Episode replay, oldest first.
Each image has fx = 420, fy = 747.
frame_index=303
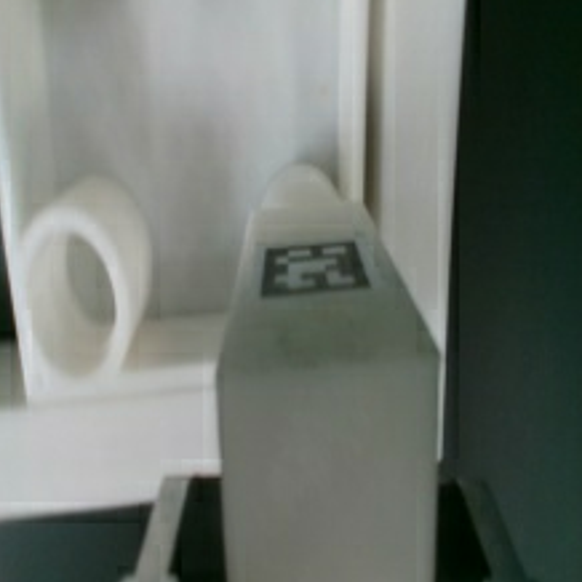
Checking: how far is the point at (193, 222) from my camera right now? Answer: 155 mm
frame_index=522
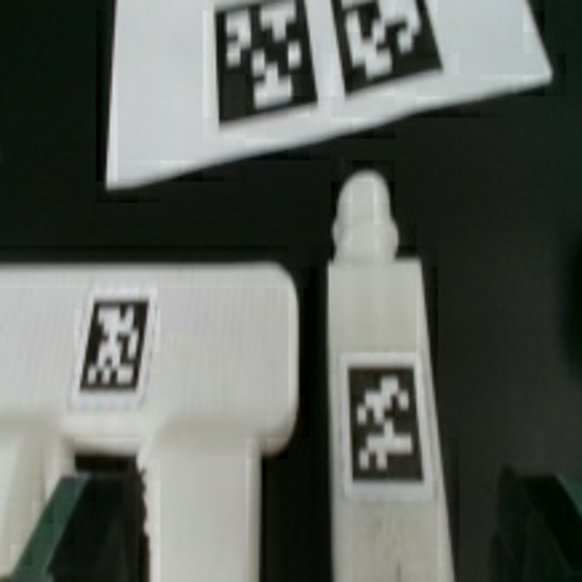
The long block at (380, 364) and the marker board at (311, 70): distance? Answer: 108 mm
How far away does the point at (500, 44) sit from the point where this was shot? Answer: 205 mm
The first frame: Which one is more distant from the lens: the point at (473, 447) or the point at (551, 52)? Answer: the point at (473, 447)
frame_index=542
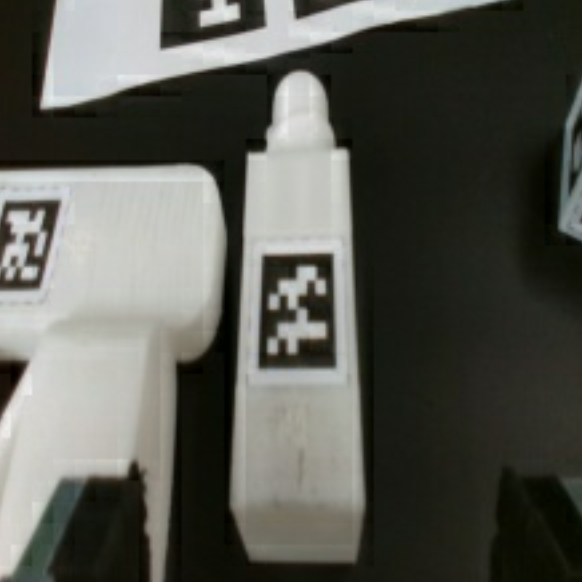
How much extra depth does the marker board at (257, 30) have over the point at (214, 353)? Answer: 47 mm
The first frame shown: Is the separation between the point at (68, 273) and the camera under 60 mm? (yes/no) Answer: no
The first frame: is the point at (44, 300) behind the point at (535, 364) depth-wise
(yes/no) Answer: no
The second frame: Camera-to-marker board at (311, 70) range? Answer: 206 mm
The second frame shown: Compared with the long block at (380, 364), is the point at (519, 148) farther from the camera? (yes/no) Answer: yes
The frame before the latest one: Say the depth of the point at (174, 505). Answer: 119 mm
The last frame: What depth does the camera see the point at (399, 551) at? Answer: 118 mm
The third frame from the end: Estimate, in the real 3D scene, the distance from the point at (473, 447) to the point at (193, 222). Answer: 125 mm
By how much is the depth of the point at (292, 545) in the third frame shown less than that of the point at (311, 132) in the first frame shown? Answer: 43 mm
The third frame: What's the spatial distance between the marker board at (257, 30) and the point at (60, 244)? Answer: 98 mm
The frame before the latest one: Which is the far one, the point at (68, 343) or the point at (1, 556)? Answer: the point at (68, 343)
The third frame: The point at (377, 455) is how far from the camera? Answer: 127 mm
